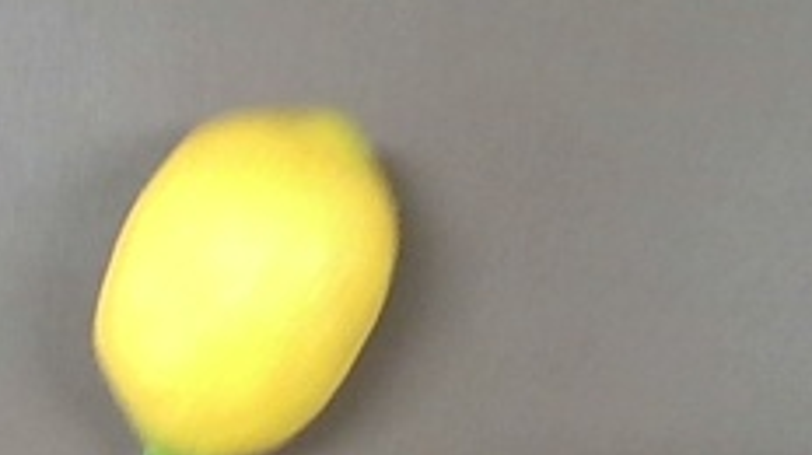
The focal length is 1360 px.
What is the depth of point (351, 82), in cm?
35.0
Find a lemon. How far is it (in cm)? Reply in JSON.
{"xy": [250, 274], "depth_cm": 29.1}
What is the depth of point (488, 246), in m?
0.352
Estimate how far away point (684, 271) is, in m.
0.351
